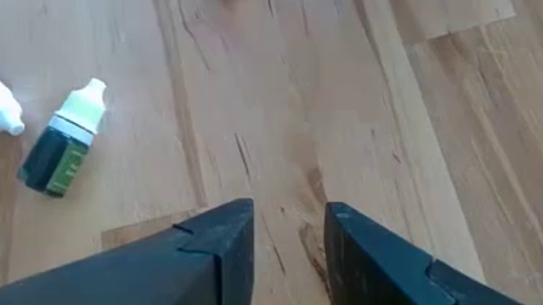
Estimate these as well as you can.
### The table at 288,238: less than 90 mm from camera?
no

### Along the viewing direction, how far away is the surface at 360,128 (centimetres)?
around 17.9 cm

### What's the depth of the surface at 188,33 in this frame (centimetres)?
around 19.8 cm

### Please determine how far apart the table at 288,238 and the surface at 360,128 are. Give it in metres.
around 0.050 m

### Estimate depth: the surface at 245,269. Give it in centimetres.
around 8.6 cm

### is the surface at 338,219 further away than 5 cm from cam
yes

